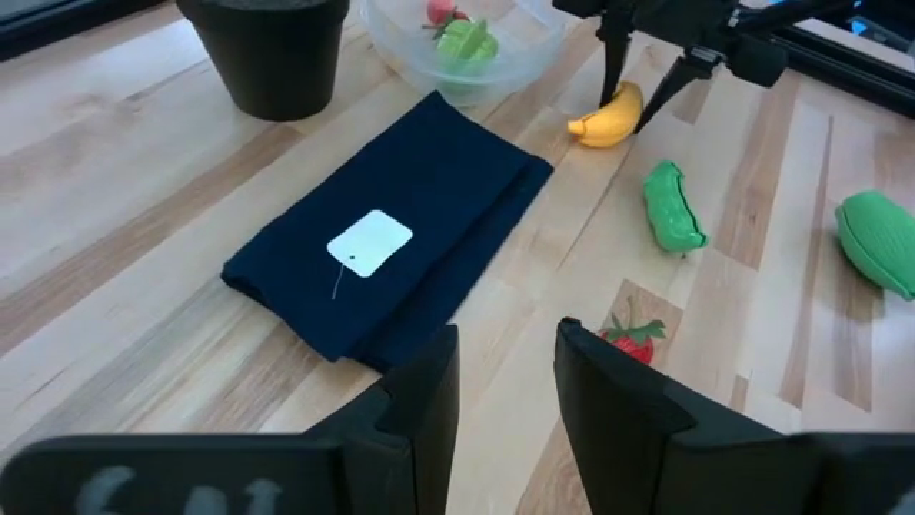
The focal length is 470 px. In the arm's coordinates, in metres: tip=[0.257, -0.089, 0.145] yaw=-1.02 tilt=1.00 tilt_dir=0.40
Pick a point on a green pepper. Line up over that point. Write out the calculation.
Green pepper: pixel (681, 236)
Spot straight below the gripper: (414, 481)
Error right in the picture ≈ 0.177 m
Error up in the picture ≈ 0.160 m
Picture right, in the arm's axes = (cos(yaw), sin(yaw)) = (cos(-1.02), sin(-1.02)) = (0.523, -0.852)
Picture up, in the arm's axes = (-sin(yaw), cos(yaw)) = (0.852, 0.523)
Move = error right · picture right + error up · picture up = 0.177 · (0.523, -0.852) + 0.160 · (0.852, 0.523) = (0.229, -0.067) m
Goal = tip + move = (0.257, -0.089) + (0.229, -0.067) = (0.486, -0.156) m
Distance to move = √(0.229² + (-0.067)²) = 0.239 m
Already lined up (within 0.02 m)? 0.239 ≥ 0.02, so no
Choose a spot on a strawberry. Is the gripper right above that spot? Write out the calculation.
Strawberry: pixel (631, 338)
Spot straight below the gripper: (414, 481)
Error right in the picture ≈ 0.118 m
Error up in the picture ≈ 0.074 m
Picture right, in the arm's axes = (cos(yaw), sin(yaw)) = (cos(-1.02), sin(-1.02)) = (0.523, -0.852)
Picture up, in the arm's axes = (-sin(yaw), cos(yaw)) = (0.852, 0.523)
Move = error right · picture right + error up · picture up = 0.118 · (0.523, -0.852) + 0.074 · (0.852, 0.523) = (0.125, -0.062) m
Goal = tip + move = (0.257, -0.089) + (0.125, -0.062) = (0.382, -0.151) m
Distance to move = √(0.125² + (-0.062)²) = 0.140 m
Lined up (within 0.02 m)? 0.140 ≥ 0.02, so no
